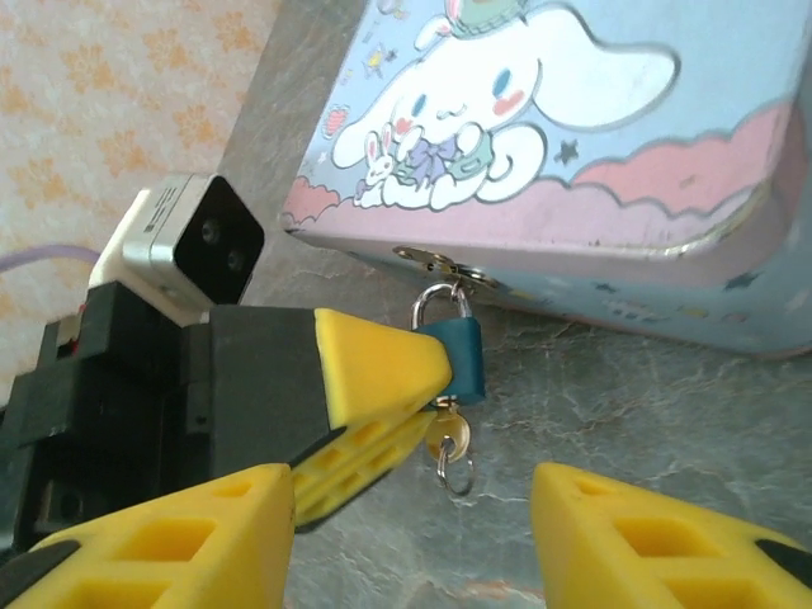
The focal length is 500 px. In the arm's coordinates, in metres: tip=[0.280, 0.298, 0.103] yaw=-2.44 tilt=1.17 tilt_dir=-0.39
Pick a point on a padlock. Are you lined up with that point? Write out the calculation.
Padlock: pixel (458, 355)
Where the gripper would land if it went straight down: (461, 493)
Gap right in the picture: about -0.018 m
Gap up in the picture: about 0.042 m
Picture right, in the arm's axes = (cos(yaw), sin(yaw)) = (cos(-2.44), sin(-2.44)) = (-0.764, -0.645)
Picture up, in the arm's axes = (-sin(yaw), cos(yaw)) = (0.645, -0.764)
Move = gap right * picture right + gap up * picture up = -0.018 * (-0.764, -0.645) + 0.042 * (0.645, -0.764) = (0.041, -0.020) m
Target = tip + move = (0.280, 0.298) + (0.041, -0.020) = (0.321, 0.278) m
Length of the move = sqrt(0.041^2 + (-0.020)^2) = 0.046 m
Lined up (within 0.02 m)? 0.046 >= 0.02, so no
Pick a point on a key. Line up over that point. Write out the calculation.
Key: pixel (445, 439)
Where the gripper would land if it went straight down: (461, 493)
Gap right in the picture: about -0.035 m
Gap up in the picture: about 0.023 m
Picture right, in the arm's axes = (cos(yaw), sin(yaw)) = (cos(-2.44), sin(-2.44)) = (-0.764, -0.645)
Picture up, in the arm's axes = (-sin(yaw), cos(yaw)) = (0.645, -0.764)
Move = gap right * picture right + gap up * picture up = -0.035 * (-0.764, -0.645) + 0.023 * (0.645, -0.764) = (0.042, 0.005) m
Target = tip + move = (0.280, 0.298) + (0.042, 0.005) = (0.322, 0.303) m
Length of the move = sqrt(0.042^2 + 0.005^2) = 0.042 m
Lined up to begin with (within 0.02 m)? 0.042 >= 0.02, so no
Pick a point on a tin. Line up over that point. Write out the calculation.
Tin: pixel (571, 164)
Where the gripper would land if it went straight down: (461, 493)
Gap right in the picture: about 0.037 m
Gap up in the picture: about 0.063 m
Picture right, in the arm's axes = (cos(yaw), sin(yaw)) = (cos(-2.44), sin(-2.44)) = (-0.764, -0.645)
Picture up, in the arm's axes = (-sin(yaw), cos(yaw)) = (0.645, -0.764)
Move = gap right * picture right + gap up * picture up = 0.037 * (-0.764, -0.645) + 0.063 * (0.645, -0.764) = (0.012, -0.072) m
Target = tip + move = (0.280, 0.298) + (0.012, -0.072) = (0.292, 0.226) m
Length of the move = sqrt(0.012^2 + (-0.072)^2) = 0.073 m
Lined up to begin with (within 0.02 m)? 0.073 >= 0.02, so no
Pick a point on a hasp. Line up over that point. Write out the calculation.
Hasp: pixel (438, 263)
Where the gripper would land if it went straight down: (461, 493)
Gap right in the picture: about -0.015 m
Gap up in the picture: about 0.068 m
Picture right, in the arm's axes = (cos(yaw), sin(yaw)) = (cos(-2.44), sin(-2.44)) = (-0.764, -0.645)
Picture up, in the arm's axes = (-sin(yaw), cos(yaw)) = (0.645, -0.764)
Move = gap right * picture right + gap up * picture up = -0.015 * (-0.764, -0.645) + 0.068 * (0.645, -0.764) = (0.055, -0.042) m
Target = tip + move = (0.280, 0.298) + (0.055, -0.042) = (0.335, 0.256) m
Length of the move = sqrt(0.055^2 + (-0.042)^2) = 0.069 m
Lined up to begin with (within 0.02 m)? 0.069 >= 0.02, so no
